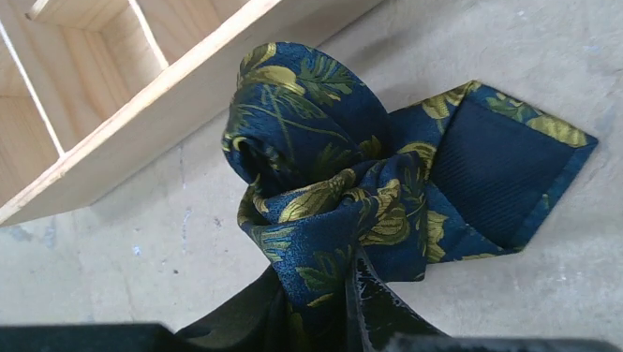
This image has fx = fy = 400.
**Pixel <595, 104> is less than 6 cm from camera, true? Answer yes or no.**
no

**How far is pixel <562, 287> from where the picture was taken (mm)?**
Pixel <562, 287> lies at roughly 152 mm from the camera.

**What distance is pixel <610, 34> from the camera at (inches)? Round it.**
Seen from the camera, pixel <610, 34> lies at a depth of 5 in.

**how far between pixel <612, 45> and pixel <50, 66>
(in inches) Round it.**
Straight-line distance, pixel <612, 45> to pixel <50, 66>: 10 in.

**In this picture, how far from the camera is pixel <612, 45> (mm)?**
Measured from the camera, pixel <612, 45> is 133 mm away.

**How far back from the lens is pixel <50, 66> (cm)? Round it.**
The distance between the lens and pixel <50, 66> is 21 cm.

